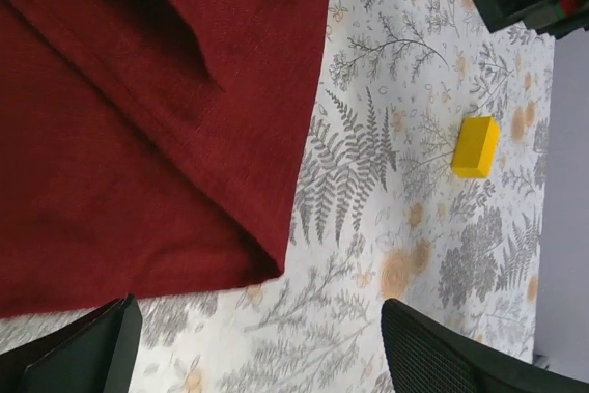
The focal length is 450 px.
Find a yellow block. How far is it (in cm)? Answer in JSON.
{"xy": [479, 131], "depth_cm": 39.6}
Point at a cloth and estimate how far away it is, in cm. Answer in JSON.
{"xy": [122, 103], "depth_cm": 17.7}
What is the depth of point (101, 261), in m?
0.19
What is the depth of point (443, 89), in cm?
37.7
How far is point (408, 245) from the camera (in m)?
0.37
